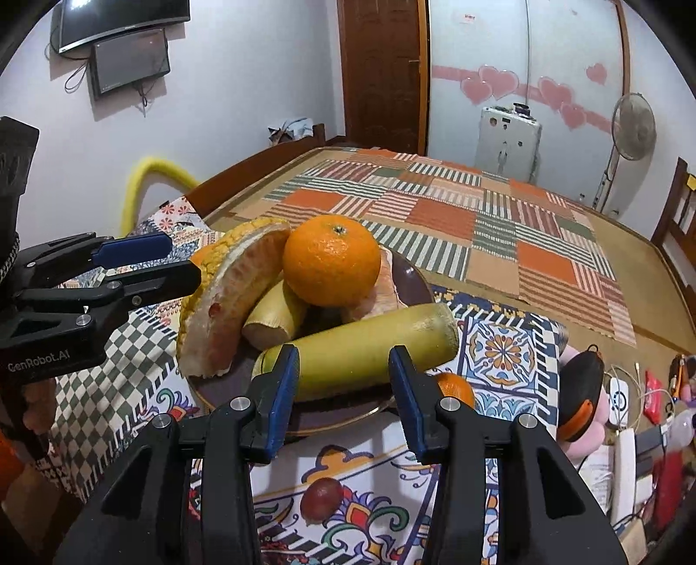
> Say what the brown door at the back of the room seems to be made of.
It seems to be made of wood.
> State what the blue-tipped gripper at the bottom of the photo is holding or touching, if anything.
Its jaws are open on either side of a long green piece of food, and it doesn't appear to be gripping anything.
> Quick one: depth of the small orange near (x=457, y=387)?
5.2 inches
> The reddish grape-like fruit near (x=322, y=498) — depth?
4.2 inches
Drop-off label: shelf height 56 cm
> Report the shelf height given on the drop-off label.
56 cm
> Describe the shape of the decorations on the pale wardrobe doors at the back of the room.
They are heart-shaped.
